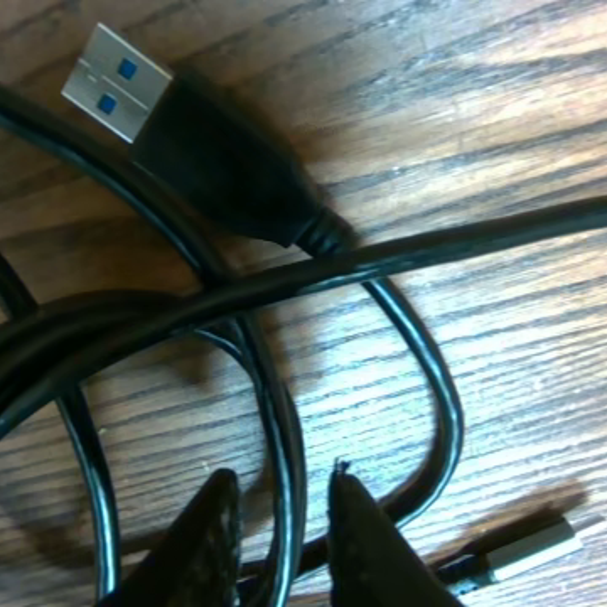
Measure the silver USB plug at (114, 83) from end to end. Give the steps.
Real span ≈ 1.2 cm
Edge pixels: (91, 116), (139, 50)
Apparent span = √((139 - 91)² + (116 - 50)²) = 82 px
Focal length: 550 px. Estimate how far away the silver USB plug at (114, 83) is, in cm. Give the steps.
Distance from the camera = focal length · real span / apparent span = 550 · 1.2 / 82 = 8.0 cm
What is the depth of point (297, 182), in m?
0.089
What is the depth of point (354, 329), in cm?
10.5
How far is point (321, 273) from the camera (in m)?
0.094
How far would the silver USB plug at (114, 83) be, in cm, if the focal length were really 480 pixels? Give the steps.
Distance from the camera = focal length · real span / apparent span = 480 · 1.2 / 82 = 7.0 cm
